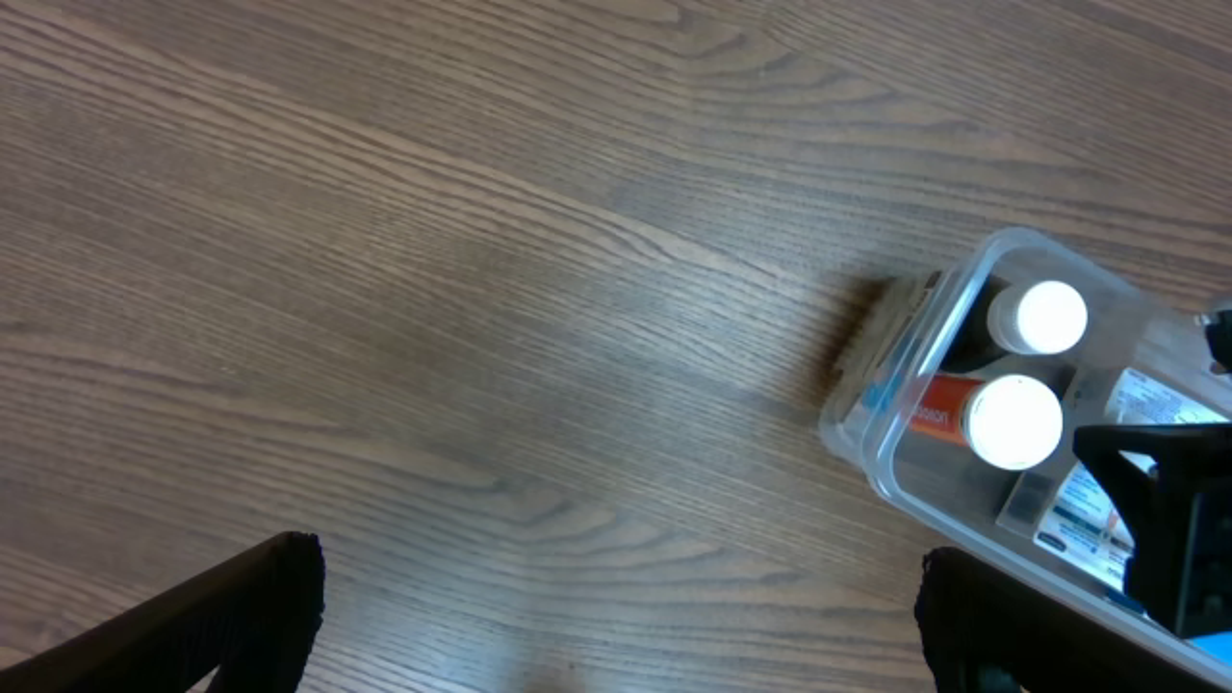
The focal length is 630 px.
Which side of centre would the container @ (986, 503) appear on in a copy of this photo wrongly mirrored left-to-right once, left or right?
left
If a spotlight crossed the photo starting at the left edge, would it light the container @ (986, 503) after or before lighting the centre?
after
